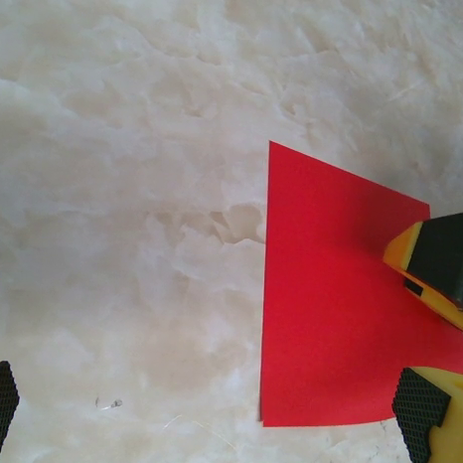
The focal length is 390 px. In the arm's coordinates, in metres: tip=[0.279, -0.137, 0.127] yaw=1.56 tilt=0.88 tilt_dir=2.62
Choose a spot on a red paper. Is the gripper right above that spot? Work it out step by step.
Red paper: at (344, 327)
Where the gripper would land: (84, 367)
Error right in the picture ≈ 0.180 m
Error up in the picture ≈ 0.026 m
Picture right, in the arm's axes = (cos(yaw), sin(yaw)) = (cos(1.56), sin(1.56)) = (0.011, 1.000)
Picture up, in the arm's axes = (-sin(yaw), cos(yaw)) = (-1.000, 0.011)
Move = error right × picture right + error up × picture up = 0.180 × (0.011, 1.000) + 0.026 × (-1.000, 0.011) = (-0.024, 0.180) m
Target = tip + move = (0.279, -0.137) + (-0.024, 0.180) = (0.255, 0.043) m
Length of the move = √((-0.024)² + 0.180²) = 0.182 m
Lined up (within 0.02 m)? 0.182 ≥ 0.02, so no
